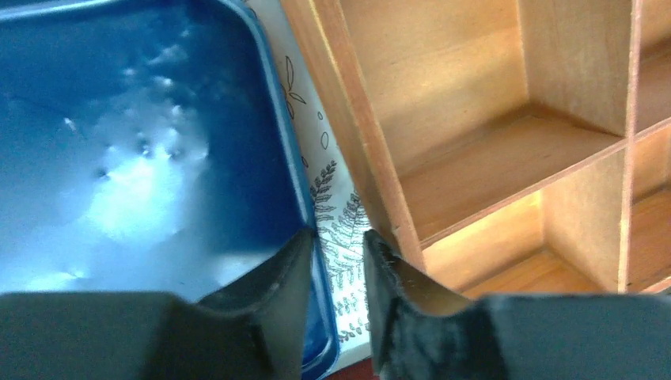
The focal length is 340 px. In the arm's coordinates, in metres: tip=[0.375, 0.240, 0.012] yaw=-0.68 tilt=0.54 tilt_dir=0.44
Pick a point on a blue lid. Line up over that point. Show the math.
Blue lid: pixel (154, 195)
Spot straight below the gripper: (334, 230)
Error right in the image ~ -0.069 m
Error up in the image ~ 0.025 m
Image right, in the arm's axes = (cos(yaw), sin(yaw)) = (cos(-0.68), sin(-0.68)) = (0.778, -0.629)
Image up, in the arm's axes = (-sin(yaw), cos(yaw)) = (0.629, 0.778)
Move = error right * image right + error up * image up = -0.069 * (0.778, -0.629) + 0.025 * (0.629, 0.778) = (-0.038, 0.063) m
Target = tip + move = (0.375, 0.240) + (-0.038, 0.063) = (0.337, 0.303) m
Length of the move = sqrt((-0.038)**2 + 0.063**2) = 0.074 m
Lined up before the move (within 0.02 m)? 0.074 >= 0.02, so no
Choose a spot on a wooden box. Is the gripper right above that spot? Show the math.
Wooden box: pixel (497, 98)
Spot straight below the gripper: (334, 230)
Error right in the image ~ 0.071 m
Error up in the image ~ 0.055 m
Image right, in the arm's axes = (cos(yaw), sin(yaw)) = (cos(-0.68), sin(-0.68)) = (0.778, -0.629)
Image up, in the arm's axes = (-sin(yaw), cos(yaw)) = (0.629, 0.778)
Move = error right * image right + error up * image up = 0.071 * (0.778, -0.629) + 0.055 * (0.629, 0.778) = (0.090, -0.002) m
Target = tip + move = (0.375, 0.240) + (0.090, -0.002) = (0.465, 0.238) m
Length of the move = sqrt(0.090**2 + (-0.002)**2) = 0.090 m
Lined up (within 0.02 m)? 0.090 >= 0.02, so no
